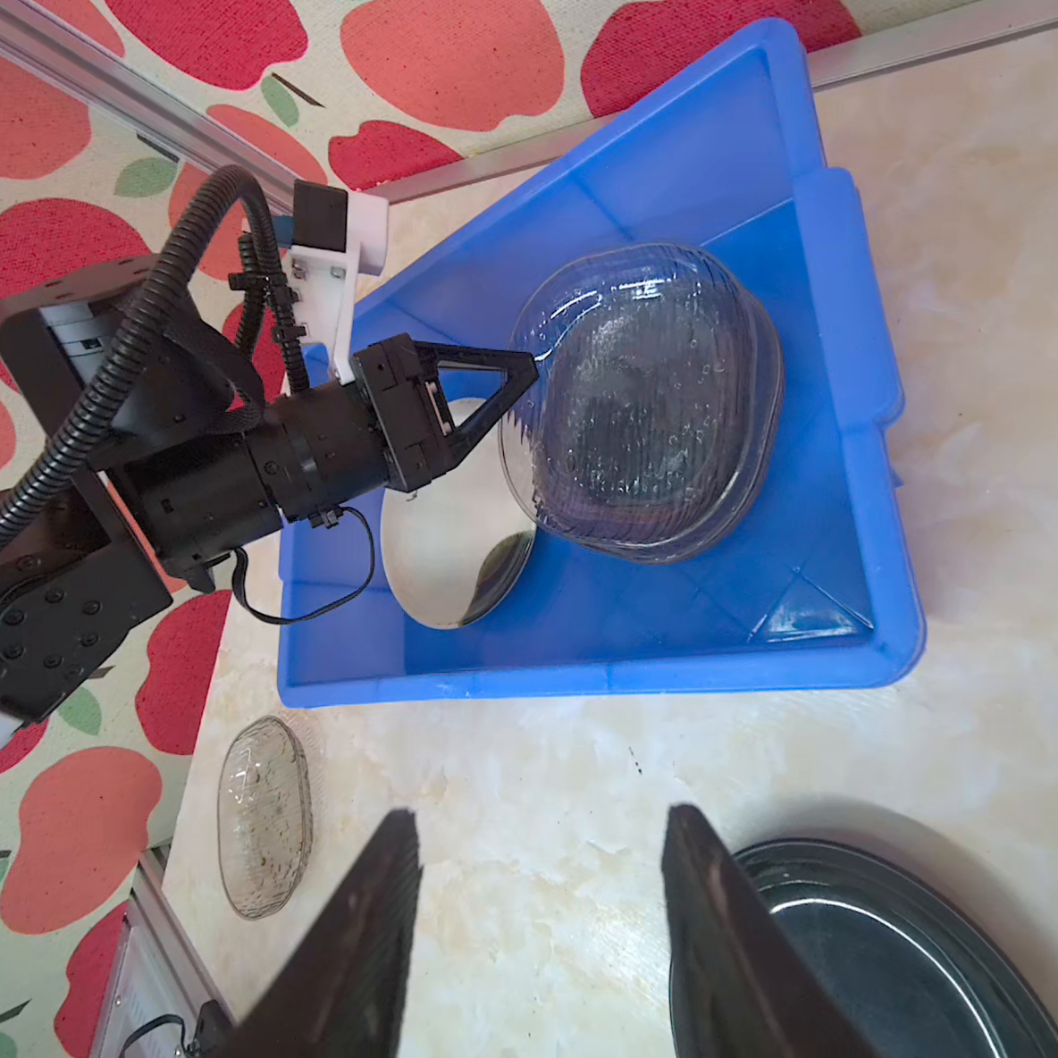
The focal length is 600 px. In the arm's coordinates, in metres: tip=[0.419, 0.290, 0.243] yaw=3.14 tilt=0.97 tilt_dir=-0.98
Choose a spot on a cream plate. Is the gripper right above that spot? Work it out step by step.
Cream plate: pixel (451, 551)
Where the gripper would land: (857, 740)
Gap right in the picture: about -0.245 m
Gap up in the picture: about 0.110 m
Picture right, in the arm's axes = (cos(yaw), sin(yaw)) = (cos(3.14), sin(3.14)) = (-1.000, 0.002)
Picture up, in the arm's axes = (-sin(yaw), cos(yaw)) = (-0.002, -1.000)
Move = gap right * picture right + gap up * picture up = -0.245 * (-1.000, 0.002) + 0.110 * (-0.002, -1.000) = (0.245, -0.110) m
New position = tip + move = (0.419, 0.290) + (0.245, -0.110) = (0.664, 0.180) m
Distance to move = sqrt(0.245^2 + (-0.110)^2) = 0.269 m
Lined up (within 0.02 m)? 0.269 >= 0.02, so no
